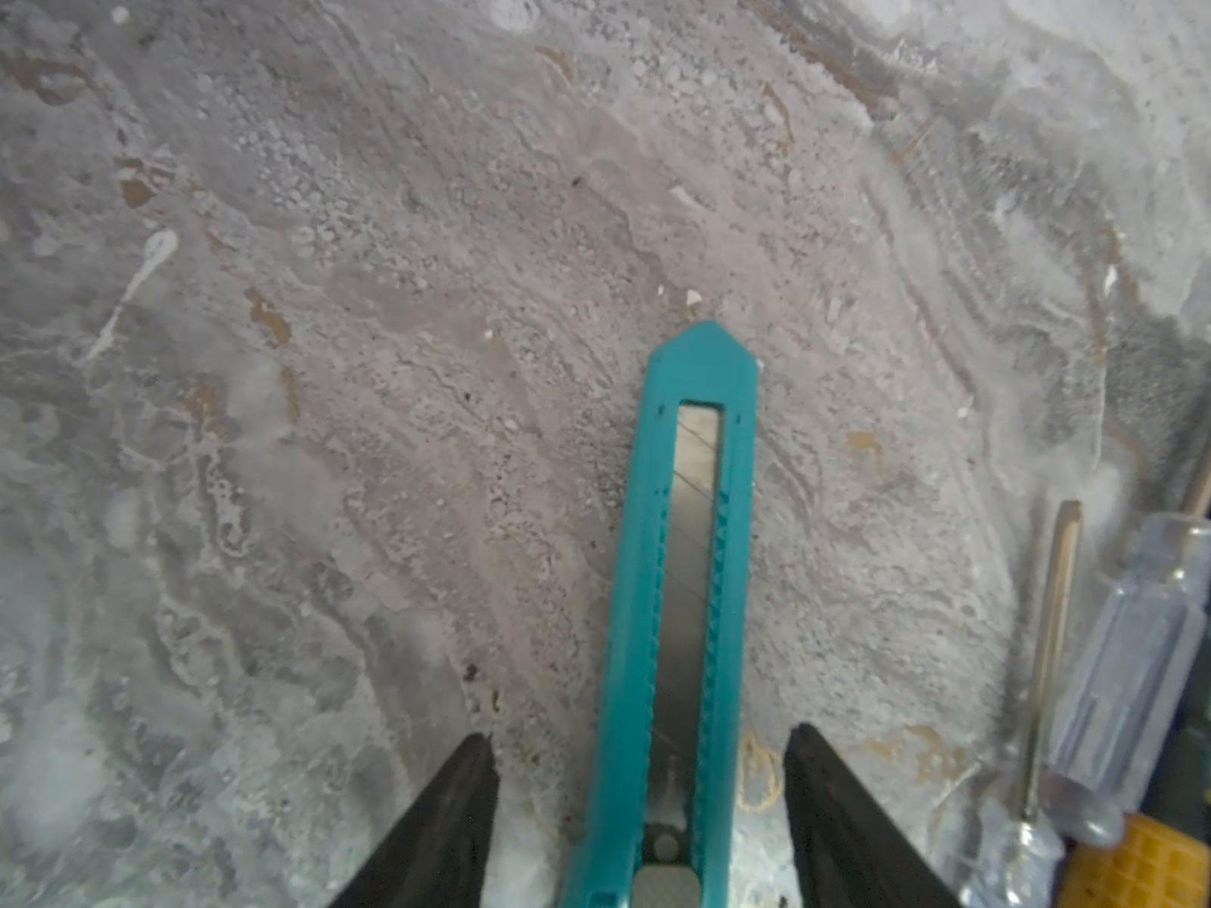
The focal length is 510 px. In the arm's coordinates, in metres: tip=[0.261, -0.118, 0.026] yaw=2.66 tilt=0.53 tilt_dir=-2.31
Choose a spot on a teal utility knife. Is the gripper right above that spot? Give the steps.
Teal utility knife: at (651, 856)
Spot straight below the gripper: (629, 744)
Error right in the image ≈ 0.004 m
Error up in the image ≈ -0.021 m
Image right, in the arm's axes = (cos(yaw), sin(yaw)) = (cos(2.66), sin(2.66)) = (-0.886, 0.463)
Image up, in the arm's axes = (-sin(yaw), cos(yaw)) = (-0.463, -0.886)
Move = error right × image right + error up × image up = 0.004 × (-0.886, 0.463) + (-0.021) × (-0.463, -0.886) = (0.006, 0.020) m
Target = tip + move = (0.261, -0.118) + (0.006, 0.020) = (0.267, -0.098) m
Distance to move = √(0.006² + 0.020²) = 0.021 m
Lined up (within 0.02 m)? 0.021 ≥ 0.02, so no
